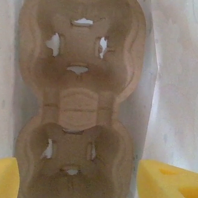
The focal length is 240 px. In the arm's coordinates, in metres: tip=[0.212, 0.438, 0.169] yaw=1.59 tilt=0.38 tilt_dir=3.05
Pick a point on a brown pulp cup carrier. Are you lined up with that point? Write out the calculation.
Brown pulp cup carrier: pixel (77, 106)
Where the gripper would land: (72, 109)
Error right in the image ≈ 0.004 m
Error up in the image ≈ 0.002 m
Image right, in the arm's axes = (cos(yaw), sin(yaw)) = (cos(1.59), sin(1.59)) = (-0.019, 1.000)
Image up, in the arm's axes = (-sin(yaw), cos(yaw)) = (-1.000, -0.019)
Move = error right · image right + error up · image up = 0.004 · (-0.019, 1.000) + 0.002 · (-1.000, -0.019) = (-0.002, 0.004) m
Goal = tip + move = (0.212, 0.438) + (-0.002, 0.004) = (0.210, 0.442) m
Distance to move = √((-0.002)² + 0.004²) = 0.004 m
Lined up (within 0.02 m)? 0.004 < 0.02, so yes
